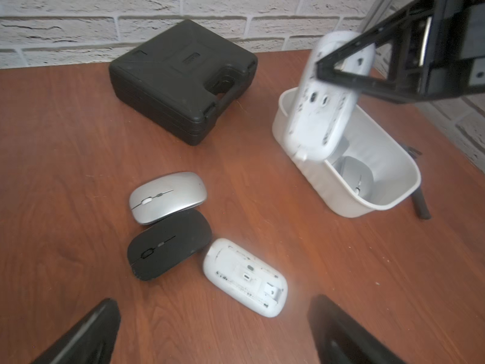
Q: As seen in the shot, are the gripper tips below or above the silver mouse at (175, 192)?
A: The gripper tips appear below the silver mouse at (175, 192) in the shot.
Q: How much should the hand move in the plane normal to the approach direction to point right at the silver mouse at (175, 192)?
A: Shift 2.3in to the left and 2.0in down.
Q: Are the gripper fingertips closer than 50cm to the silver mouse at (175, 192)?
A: yes
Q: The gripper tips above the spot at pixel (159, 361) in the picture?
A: Yes.
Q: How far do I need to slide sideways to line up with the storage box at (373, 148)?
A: Roughly 11.7in to the right.
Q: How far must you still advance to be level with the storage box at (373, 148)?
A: 12.4in forward.
